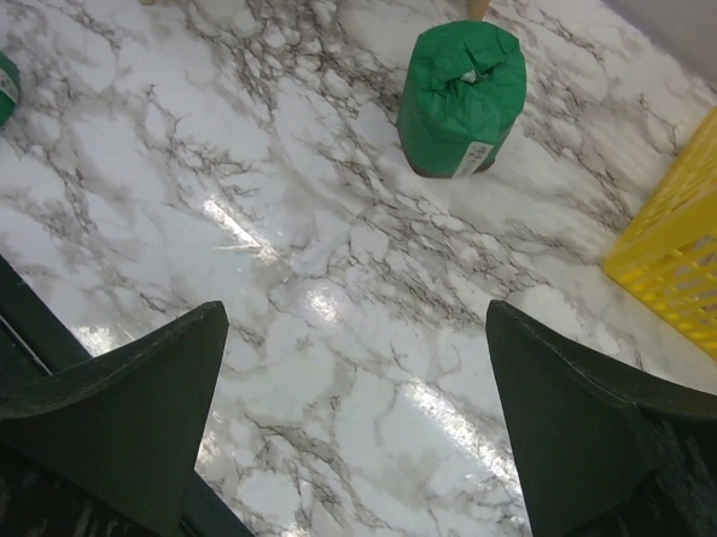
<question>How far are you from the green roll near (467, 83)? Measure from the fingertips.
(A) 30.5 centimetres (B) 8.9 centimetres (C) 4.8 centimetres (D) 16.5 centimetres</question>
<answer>A</answer>
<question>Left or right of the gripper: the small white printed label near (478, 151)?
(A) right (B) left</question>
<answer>A</answer>
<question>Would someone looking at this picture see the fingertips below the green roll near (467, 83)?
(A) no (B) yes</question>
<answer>B</answer>
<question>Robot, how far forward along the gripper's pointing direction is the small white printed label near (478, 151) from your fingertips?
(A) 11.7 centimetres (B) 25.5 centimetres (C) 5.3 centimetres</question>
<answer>B</answer>
